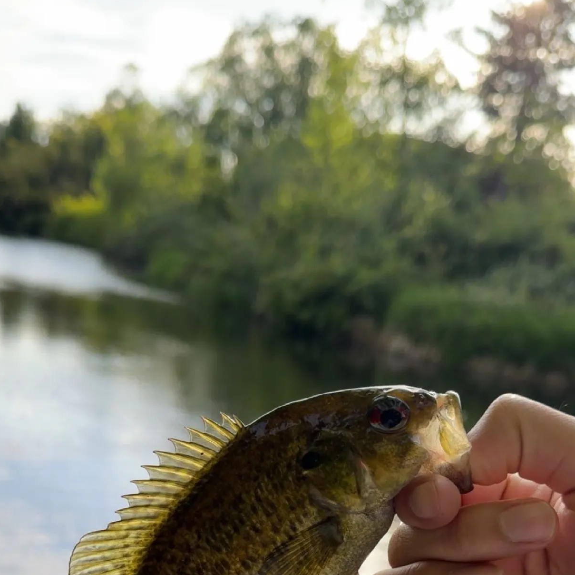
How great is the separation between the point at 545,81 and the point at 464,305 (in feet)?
8.62

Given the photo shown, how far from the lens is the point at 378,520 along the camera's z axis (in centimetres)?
63

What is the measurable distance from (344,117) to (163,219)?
20.9ft

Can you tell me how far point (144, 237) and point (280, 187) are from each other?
6.21m

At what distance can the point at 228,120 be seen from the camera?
12.4 m

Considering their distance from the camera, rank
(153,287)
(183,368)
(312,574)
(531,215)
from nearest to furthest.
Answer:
1. (312,574)
2. (183,368)
3. (531,215)
4. (153,287)

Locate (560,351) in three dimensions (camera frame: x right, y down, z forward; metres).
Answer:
(1.64, 0.38, 4.25)

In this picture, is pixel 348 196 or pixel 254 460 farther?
pixel 348 196

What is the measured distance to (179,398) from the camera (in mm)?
4043

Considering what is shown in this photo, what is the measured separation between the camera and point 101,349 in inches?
220

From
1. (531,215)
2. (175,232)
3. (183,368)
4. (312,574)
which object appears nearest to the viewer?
(312,574)

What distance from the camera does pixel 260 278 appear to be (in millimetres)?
9120

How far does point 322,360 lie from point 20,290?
459 cm

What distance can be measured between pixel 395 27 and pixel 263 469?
671cm

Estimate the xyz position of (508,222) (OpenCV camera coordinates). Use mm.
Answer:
(2242, -663, 7188)

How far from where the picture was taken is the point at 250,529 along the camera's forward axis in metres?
0.61

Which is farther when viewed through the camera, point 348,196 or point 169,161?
point 169,161

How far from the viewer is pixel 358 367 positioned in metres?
5.26

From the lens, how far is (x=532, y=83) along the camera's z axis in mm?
7147

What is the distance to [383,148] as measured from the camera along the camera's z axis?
840 centimetres

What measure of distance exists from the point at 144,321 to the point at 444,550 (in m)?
7.02

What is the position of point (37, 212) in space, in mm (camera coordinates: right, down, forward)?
(-6969, -2084, 19552)

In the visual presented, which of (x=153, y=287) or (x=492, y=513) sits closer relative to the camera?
(x=492, y=513)
